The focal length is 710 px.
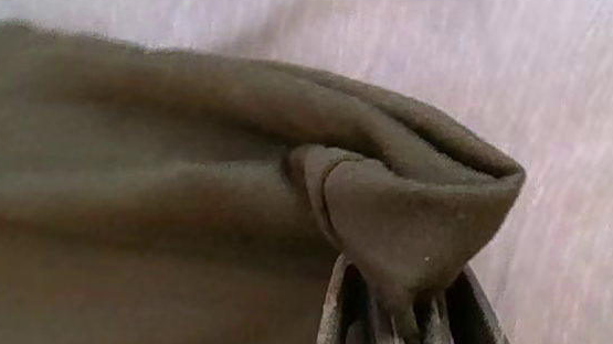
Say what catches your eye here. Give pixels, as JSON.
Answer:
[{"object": "garment", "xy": [405, 201]}]

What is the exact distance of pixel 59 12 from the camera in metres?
0.241

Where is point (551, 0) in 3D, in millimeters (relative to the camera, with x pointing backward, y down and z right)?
(-214, -50, 73)

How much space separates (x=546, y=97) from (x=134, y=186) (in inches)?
4.65

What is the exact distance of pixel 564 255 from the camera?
192mm

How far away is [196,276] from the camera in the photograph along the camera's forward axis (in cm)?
18.0

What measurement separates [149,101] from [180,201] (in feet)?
0.107

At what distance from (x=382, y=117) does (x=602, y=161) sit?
7.7cm

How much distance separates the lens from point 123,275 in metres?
0.184

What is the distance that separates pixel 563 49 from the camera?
210 millimetres

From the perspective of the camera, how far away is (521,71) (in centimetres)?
21.0

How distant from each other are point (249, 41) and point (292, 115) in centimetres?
5.8

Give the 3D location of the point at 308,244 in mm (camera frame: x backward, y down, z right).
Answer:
(-171, 18, 1)

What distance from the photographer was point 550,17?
21.3 cm

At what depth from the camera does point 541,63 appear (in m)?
0.210
